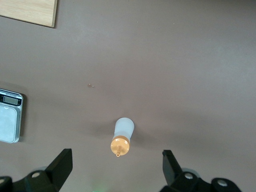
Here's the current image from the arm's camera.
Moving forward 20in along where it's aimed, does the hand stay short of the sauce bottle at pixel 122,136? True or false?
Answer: False.
